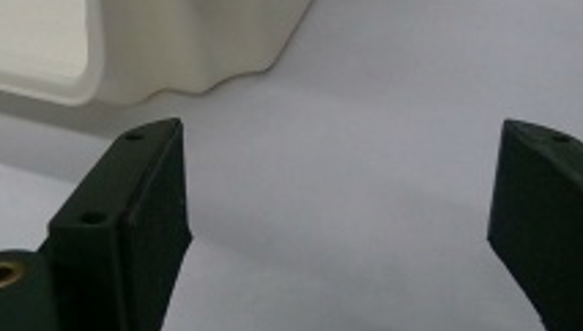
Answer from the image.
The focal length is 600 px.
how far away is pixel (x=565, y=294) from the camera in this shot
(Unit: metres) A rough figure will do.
0.08 m
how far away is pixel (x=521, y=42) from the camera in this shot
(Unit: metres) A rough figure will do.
0.18 m
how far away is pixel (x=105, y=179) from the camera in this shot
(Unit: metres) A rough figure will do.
0.08 m
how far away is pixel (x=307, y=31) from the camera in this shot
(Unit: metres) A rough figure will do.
0.20 m
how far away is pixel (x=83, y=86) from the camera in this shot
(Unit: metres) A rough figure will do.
0.15 m
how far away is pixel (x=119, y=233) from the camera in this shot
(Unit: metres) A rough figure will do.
0.07 m
